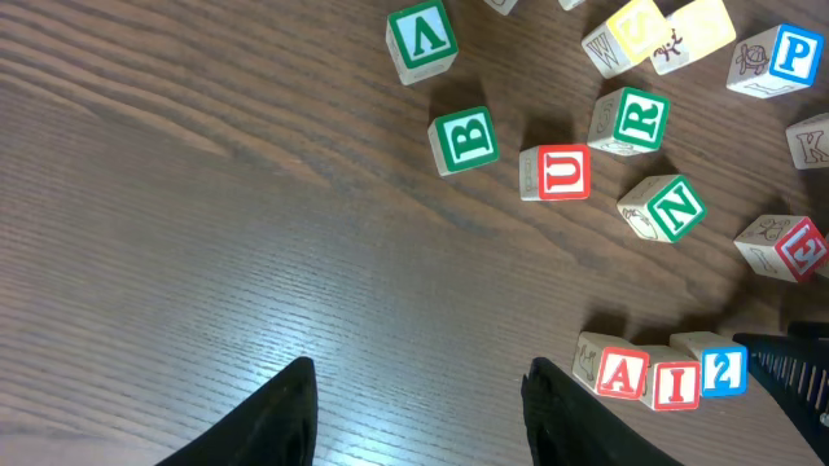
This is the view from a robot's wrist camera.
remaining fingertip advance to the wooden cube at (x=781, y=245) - 151 mm.
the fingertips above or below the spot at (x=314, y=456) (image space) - Above.
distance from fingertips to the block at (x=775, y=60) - 288 mm.
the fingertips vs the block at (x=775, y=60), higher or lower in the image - Lower.
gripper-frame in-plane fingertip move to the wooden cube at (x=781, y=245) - Right by 218 mm and down by 44 mm.
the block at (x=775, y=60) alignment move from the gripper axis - Right by 208 mm and up by 56 mm.
